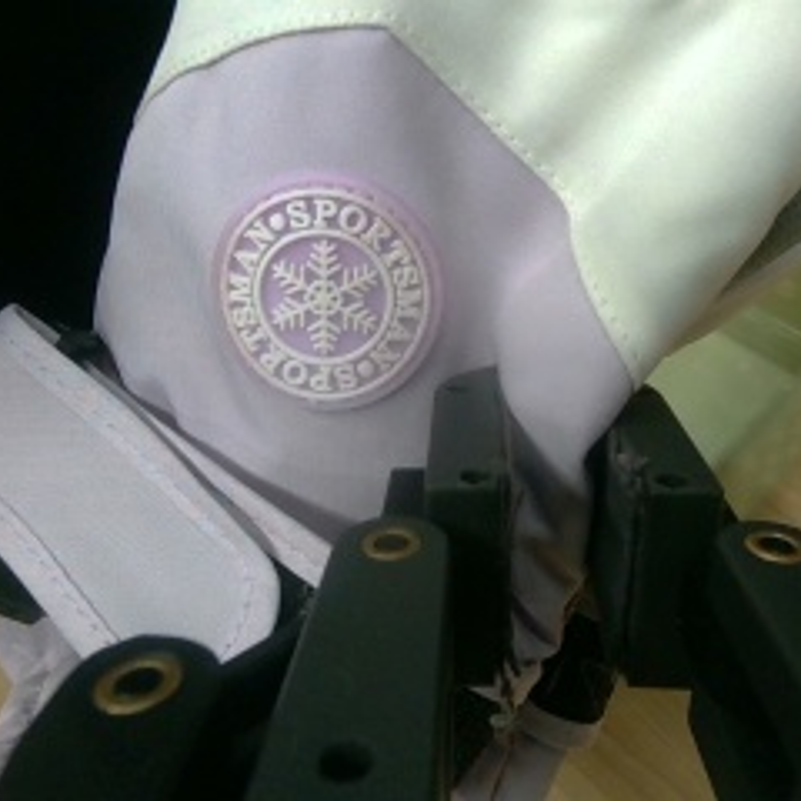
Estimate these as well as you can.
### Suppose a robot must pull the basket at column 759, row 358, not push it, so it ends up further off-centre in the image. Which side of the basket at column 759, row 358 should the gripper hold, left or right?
Right

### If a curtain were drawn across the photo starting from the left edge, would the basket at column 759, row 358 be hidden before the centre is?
No

